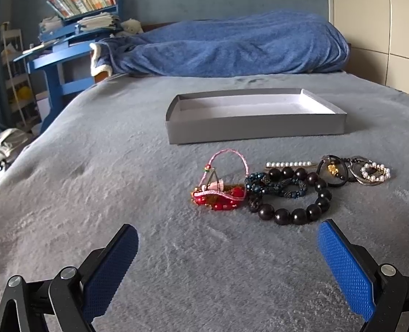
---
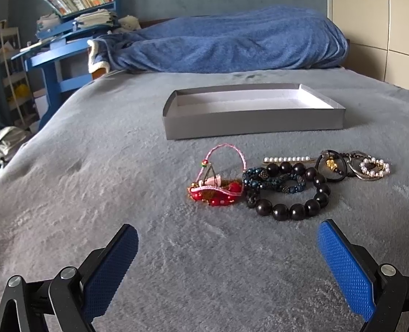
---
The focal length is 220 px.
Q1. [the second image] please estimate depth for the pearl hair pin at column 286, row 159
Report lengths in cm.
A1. Around 25.0 centimeters.

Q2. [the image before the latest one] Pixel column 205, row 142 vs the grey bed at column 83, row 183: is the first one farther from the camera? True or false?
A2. true

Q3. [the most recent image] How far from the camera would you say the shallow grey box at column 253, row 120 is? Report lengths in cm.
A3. About 30.9 centimeters from the camera.

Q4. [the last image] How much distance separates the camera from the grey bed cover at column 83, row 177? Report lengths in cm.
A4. Its depth is about 26.2 centimeters.

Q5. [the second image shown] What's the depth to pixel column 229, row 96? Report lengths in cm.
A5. Somewhere near 47.2 centimeters.

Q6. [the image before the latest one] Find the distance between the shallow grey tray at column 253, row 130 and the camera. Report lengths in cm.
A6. The shallow grey tray at column 253, row 130 sits about 31.6 centimeters away.

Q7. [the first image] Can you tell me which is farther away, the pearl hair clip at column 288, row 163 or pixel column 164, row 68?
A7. pixel column 164, row 68

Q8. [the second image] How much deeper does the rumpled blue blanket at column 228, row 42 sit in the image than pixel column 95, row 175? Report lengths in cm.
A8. Roughly 73.1 centimeters.

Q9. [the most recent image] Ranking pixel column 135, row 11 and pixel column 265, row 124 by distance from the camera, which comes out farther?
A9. pixel column 135, row 11

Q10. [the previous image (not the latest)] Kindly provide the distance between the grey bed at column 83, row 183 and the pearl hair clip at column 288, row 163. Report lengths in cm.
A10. Just about 25.8 centimeters.

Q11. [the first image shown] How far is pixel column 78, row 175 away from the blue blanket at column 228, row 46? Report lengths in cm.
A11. Estimated: 99.5 centimeters.

